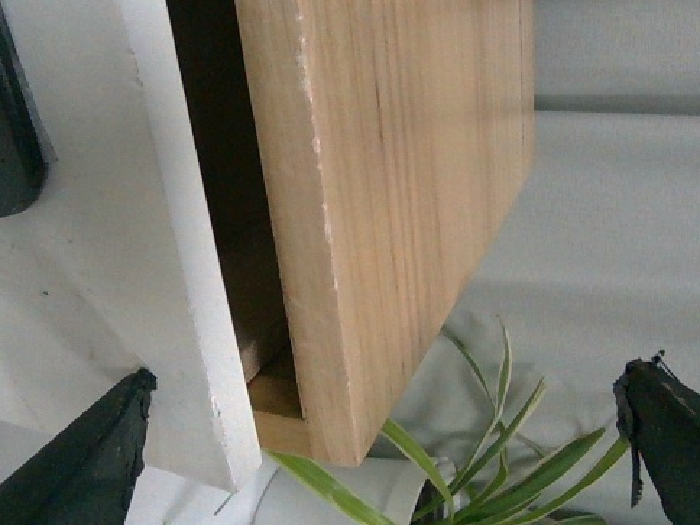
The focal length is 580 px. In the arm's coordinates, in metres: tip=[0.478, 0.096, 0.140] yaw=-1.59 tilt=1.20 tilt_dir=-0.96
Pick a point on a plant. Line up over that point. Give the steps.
Plant: pixel (473, 521)
Spot straight below the gripper: (240, 369)
Gap right in the picture ≈ 0.387 m
Gap up in the picture ≈ -0.172 m
Picture right, in the arm's axes = (cos(yaw), sin(yaw)) = (cos(-1.59), sin(-1.59)) = (-0.019, -1.000)
Picture up, in the arm's axes = (-sin(yaw), cos(yaw)) = (1.000, -0.019)
Move = gap right * picture right + gap up * picture up = 0.387 * (-0.019, -1.000) + (-0.172) * (1.000, -0.019) = (-0.179, -0.384) m
New position = tip + move = (0.478, 0.096) + (-0.179, -0.384) = (0.299, -0.288) m
Distance to move = sqrt((-0.179)^2 + (-0.384)^2) = 0.424 m
Already lined up (within 0.02 m)? 0.424 >= 0.02, so no
